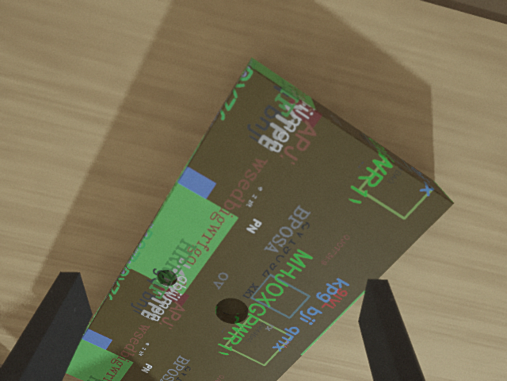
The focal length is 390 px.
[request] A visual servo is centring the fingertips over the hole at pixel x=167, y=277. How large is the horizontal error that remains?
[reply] 1.4 inches
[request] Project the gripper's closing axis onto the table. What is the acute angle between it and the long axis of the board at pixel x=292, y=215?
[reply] 58 degrees
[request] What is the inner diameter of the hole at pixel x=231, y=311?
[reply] 0.6 inches
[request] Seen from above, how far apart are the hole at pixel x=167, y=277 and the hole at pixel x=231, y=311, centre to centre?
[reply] 1.3 inches
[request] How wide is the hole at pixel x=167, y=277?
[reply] 0.3 inches
